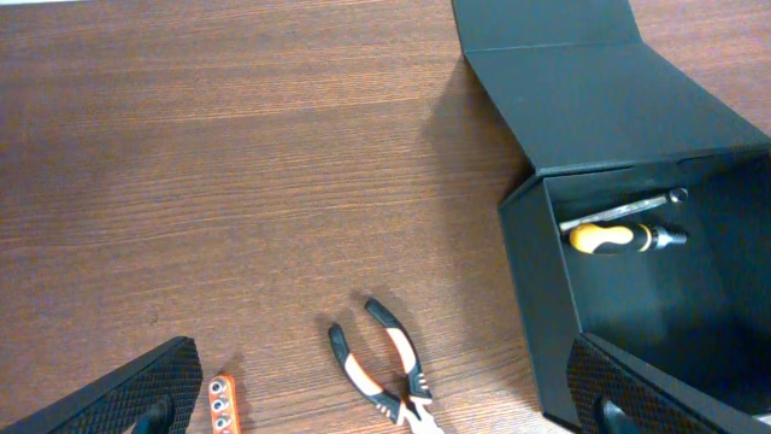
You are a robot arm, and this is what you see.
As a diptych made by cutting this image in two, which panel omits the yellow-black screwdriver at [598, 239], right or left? Left
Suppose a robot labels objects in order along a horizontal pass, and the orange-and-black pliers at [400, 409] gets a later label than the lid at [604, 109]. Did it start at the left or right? Right
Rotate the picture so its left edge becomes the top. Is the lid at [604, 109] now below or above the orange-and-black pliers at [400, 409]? Below
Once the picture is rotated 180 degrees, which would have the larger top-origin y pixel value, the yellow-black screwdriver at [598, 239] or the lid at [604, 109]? The lid
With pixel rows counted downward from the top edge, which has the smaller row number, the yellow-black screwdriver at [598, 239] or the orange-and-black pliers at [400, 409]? The yellow-black screwdriver
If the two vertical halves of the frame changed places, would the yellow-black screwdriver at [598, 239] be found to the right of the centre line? No
